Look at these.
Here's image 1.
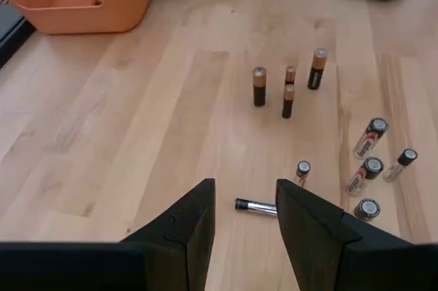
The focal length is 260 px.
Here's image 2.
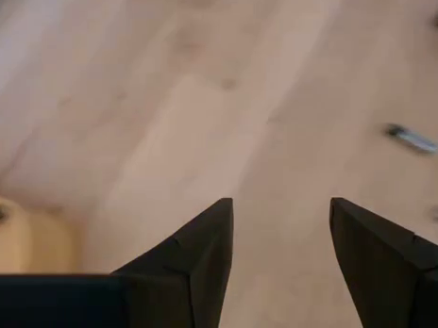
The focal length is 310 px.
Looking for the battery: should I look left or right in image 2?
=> right
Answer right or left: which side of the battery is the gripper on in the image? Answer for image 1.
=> left
